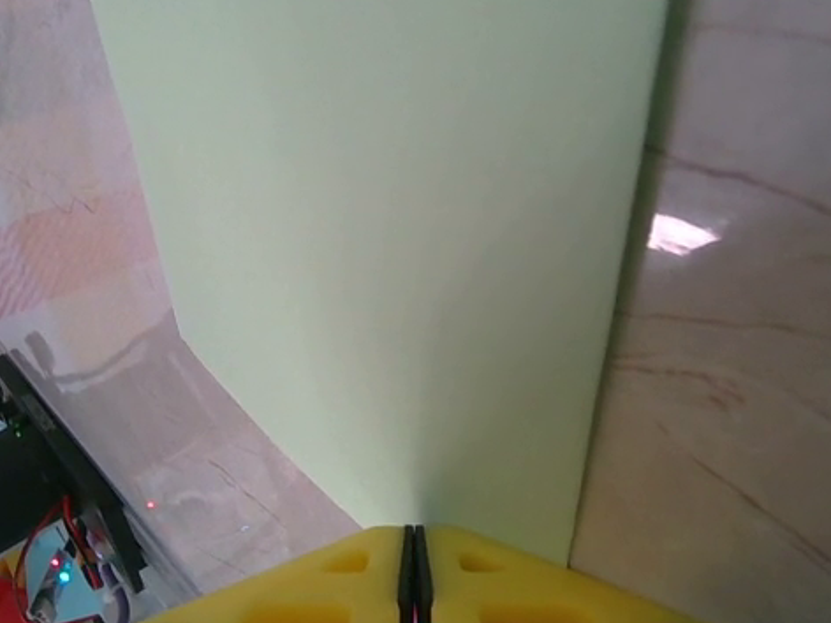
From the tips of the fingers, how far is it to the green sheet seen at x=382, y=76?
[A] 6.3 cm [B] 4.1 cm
[A] 6.3 cm
